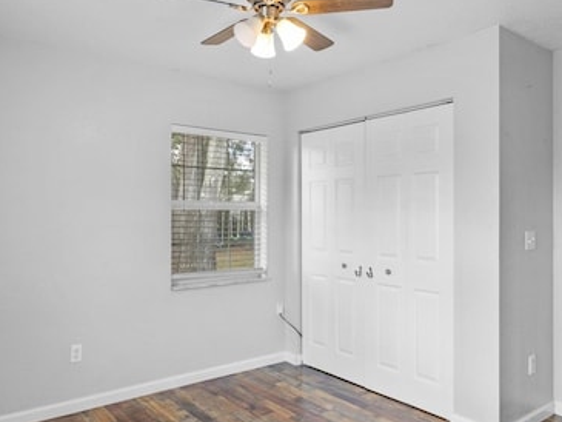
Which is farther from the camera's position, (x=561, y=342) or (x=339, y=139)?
(x=339, y=139)

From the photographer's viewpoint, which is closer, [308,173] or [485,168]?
[485,168]

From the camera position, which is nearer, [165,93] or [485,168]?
[485,168]

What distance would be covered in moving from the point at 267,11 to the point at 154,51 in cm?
161

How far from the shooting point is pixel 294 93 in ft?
14.8

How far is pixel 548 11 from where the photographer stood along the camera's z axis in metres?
2.66

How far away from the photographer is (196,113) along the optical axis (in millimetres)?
4051

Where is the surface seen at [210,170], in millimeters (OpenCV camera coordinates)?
(-587, -347, 4225)

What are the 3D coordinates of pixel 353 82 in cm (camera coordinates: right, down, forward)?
(57, -102, 391)

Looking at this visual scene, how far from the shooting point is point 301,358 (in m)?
4.51

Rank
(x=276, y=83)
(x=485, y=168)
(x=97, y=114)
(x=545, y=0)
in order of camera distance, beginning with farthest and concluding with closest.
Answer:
(x=276, y=83), (x=97, y=114), (x=485, y=168), (x=545, y=0)

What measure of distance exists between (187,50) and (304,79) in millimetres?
1104

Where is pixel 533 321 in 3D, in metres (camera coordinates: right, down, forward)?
(1.64, 0.71, 3.23)

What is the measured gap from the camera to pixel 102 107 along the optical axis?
361 centimetres

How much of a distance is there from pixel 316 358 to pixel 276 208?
52.6 inches

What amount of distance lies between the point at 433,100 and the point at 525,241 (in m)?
1.08

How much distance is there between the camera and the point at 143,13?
2.78 meters

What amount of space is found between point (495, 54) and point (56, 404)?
3.57 m

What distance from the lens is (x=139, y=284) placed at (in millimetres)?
3798

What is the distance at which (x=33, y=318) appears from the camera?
3.37 metres

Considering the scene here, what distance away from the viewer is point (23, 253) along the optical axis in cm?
332

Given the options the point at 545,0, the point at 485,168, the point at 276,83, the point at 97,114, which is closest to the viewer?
the point at 545,0

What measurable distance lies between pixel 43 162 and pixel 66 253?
0.62 meters
